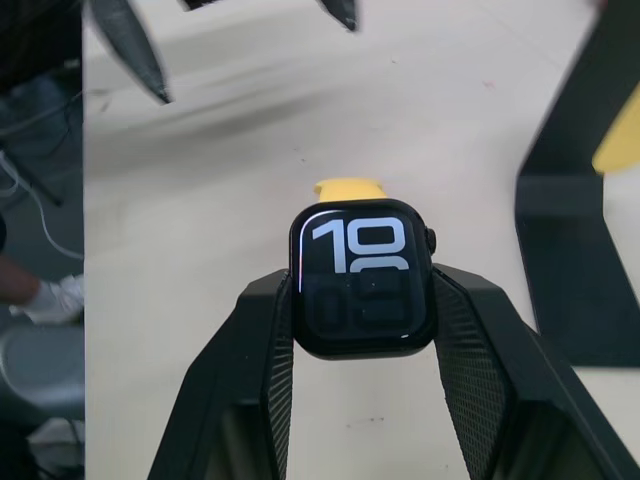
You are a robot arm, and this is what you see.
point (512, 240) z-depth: 23.9 centimetres
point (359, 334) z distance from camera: 8.7 centimetres
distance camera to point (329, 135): 29.9 centimetres
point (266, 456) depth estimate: 6.2 centimetres
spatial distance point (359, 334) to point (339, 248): 2.2 centimetres
